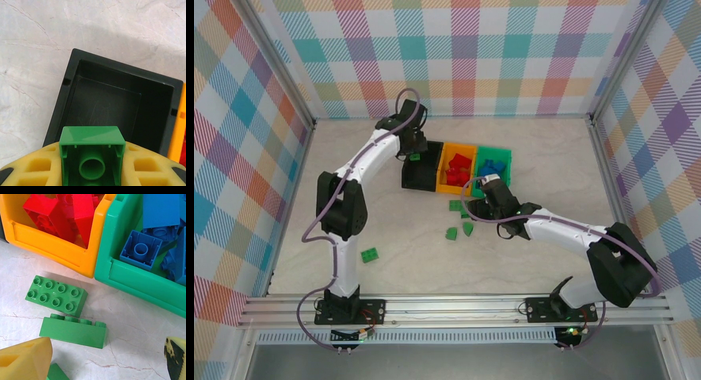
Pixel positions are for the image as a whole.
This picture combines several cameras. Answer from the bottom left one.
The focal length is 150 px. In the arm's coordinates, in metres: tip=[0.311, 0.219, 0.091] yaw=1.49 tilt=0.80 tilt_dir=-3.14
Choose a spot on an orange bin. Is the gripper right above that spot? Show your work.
Orange bin: at (53, 242)
Spot straight below the gripper: (114, 342)
Error right in the image ≈ -0.059 m
Error up in the image ≈ 0.102 m
Image right, in the arm's axes = (cos(yaw), sin(yaw)) = (cos(1.49), sin(1.49)) = (0.081, 0.997)
Image up, in the arm's axes = (-sin(yaw), cos(yaw)) = (-0.997, 0.081)
Move = error right · image right + error up · image up = -0.059 · (0.081, 0.997) + 0.102 · (-0.997, 0.081) = (-0.106, -0.051) m
Target = tip + move = (0.311, 0.219) + (-0.106, -0.051) = (0.205, 0.168) m
Length of the move = √((-0.106)² + (-0.051)²) = 0.118 m
Lined up (within 0.02 m)? 0.118 ≥ 0.02, so no
